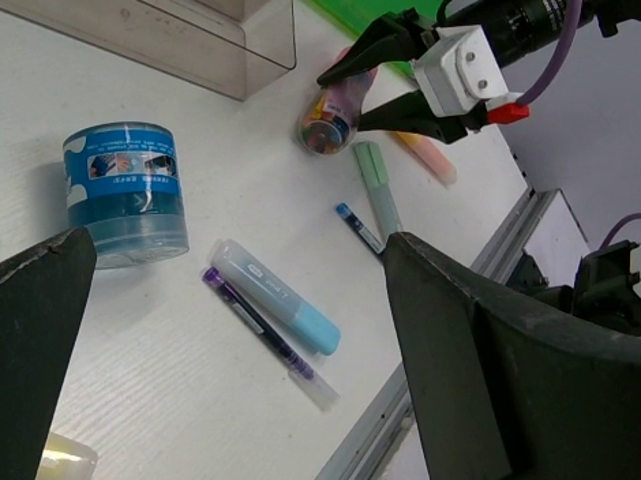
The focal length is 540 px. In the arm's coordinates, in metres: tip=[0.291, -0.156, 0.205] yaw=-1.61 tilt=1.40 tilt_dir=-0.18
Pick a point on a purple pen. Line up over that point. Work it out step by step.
Purple pen: pixel (300, 371)
Going straight down, the gripper lands at: (24, 338)
Error right in the picture ≈ 0.195 m
Error up in the picture ≈ 0.001 m
Picture right, in the arm's axes = (cos(yaw), sin(yaw)) = (cos(-1.61), sin(-1.61)) = (-0.039, -0.999)
Picture up, in the arm's axes = (-sin(yaw), cos(yaw)) = (0.999, -0.039)
Move = error right × picture right + error up × picture up = 0.195 × (-0.039, -0.999) + 0.001 × (0.999, -0.039) = (-0.007, -0.195) m
Goal = tip + move = (0.291, -0.156) + (-0.007, -0.195) = (0.284, -0.351) m
Length of the move = √((-0.007)² + (-0.195)²) = 0.195 m
Lined up to begin with (within 0.02 m)? 0.195 ≥ 0.02, so no
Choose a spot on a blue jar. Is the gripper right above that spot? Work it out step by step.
Blue jar: pixel (122, 164)
Going straight down, the gripper lands at: (24, 338)
Error right in the picture ≈ 0.016 m
Error up in the picture ≈ 0.084 m
Picture right, in the arm's axes = (cos(yaw), sin(yaw)) = (cos(-1.61), sin(-1.61)) = (-0.039, -0.999)
Picture up, in the arm's axes = (-sin(yaw), cos(yaw)) = (0.999, -0.039)
Move = error right × picture right + error up × picture up = 0.016 × (-0.039, -0.999) + 0.084 × (0.999, -0.039) = (0.083, -0.019) m
Goal = tip + move = (0.291, -0.156) + (0.083, -0.019) = (0.374, -0.175) m
Length of the move = √(0.083² + (-0.019)²) = 0.085 m
Lined up (within 0.02 m)? 0.085 ≥ 0.02, so no
